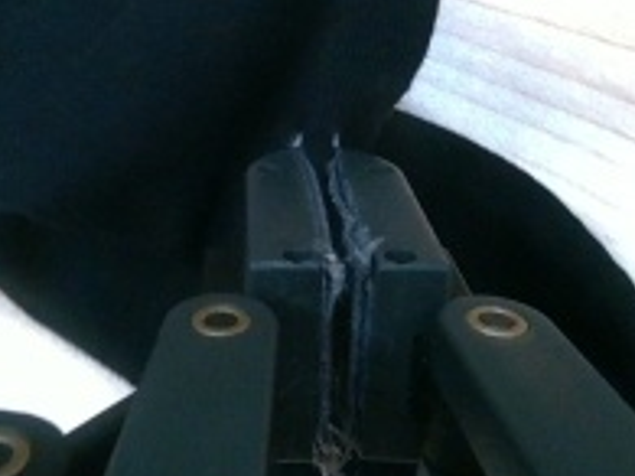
[request] What's the camera depth reading for the spot at (288, 383), in cm?
[reply] 8.2 centimeters
[request] What distance is the spot at (291, 370) from the camera at, in cm?
[reply] 8.2 centimeters
[request] What's the z-distance of the spot at (314, 353) from the camera, in cm?
[reply] 8.1 centimeters
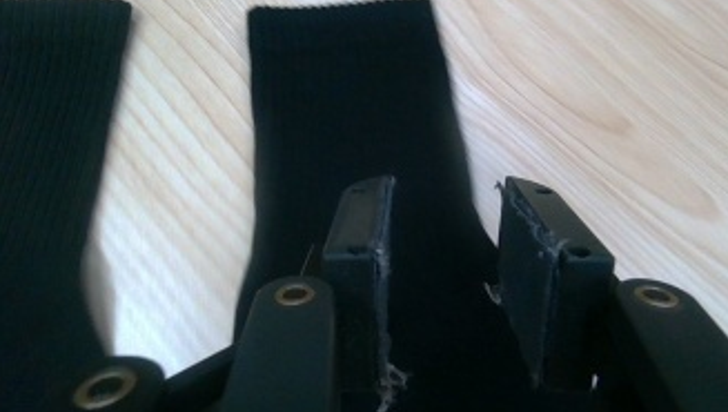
[request] What's the camera depth reading for the spot at (350, 114), in cm?
[reply] 17.7 centimeters
[request] What distance is the spot at (686, 76) from the camera at, in cm?
[reply] 18.6 centimeters
[request] What's the z-distance of the spot at (686, 226) from the camera, in cm?
[reply] 16.6 centimeters
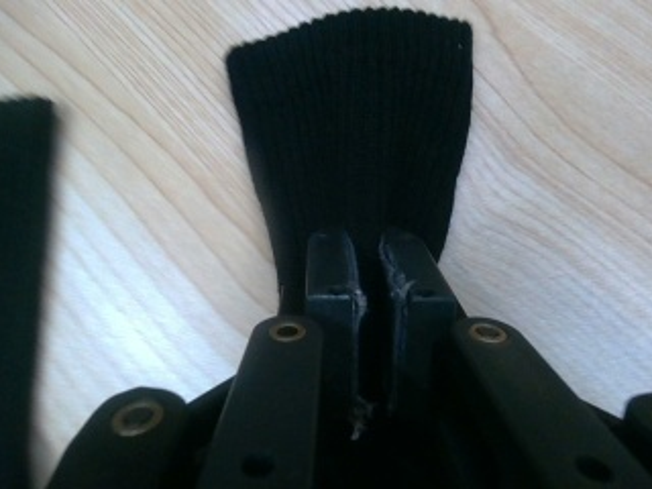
[request] What's the camera depth reading for the spot at (622, 269), in cm?
[reply] 11.4 centimeters
[request] What distance is the spot at (137, 117) from the camera at, in cm?
[reply] 12.9 centimeters
[request] What's the z-distance of the spot at (593, 351) from the camera, in cm?
[reply] 11.0 centimeters
